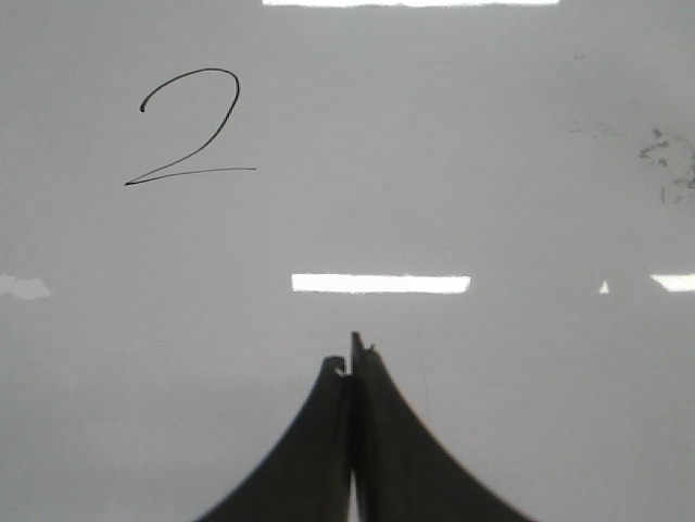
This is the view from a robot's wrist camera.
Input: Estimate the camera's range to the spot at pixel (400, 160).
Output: 38.5 cm
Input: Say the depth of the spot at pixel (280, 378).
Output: 36.2 cm
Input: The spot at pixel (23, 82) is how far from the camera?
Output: 39.5 cm
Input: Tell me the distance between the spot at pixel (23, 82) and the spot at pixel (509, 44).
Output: 35.9 cm
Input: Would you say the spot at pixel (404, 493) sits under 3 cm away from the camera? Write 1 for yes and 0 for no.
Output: 0
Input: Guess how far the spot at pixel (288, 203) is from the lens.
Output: 38.0 cm
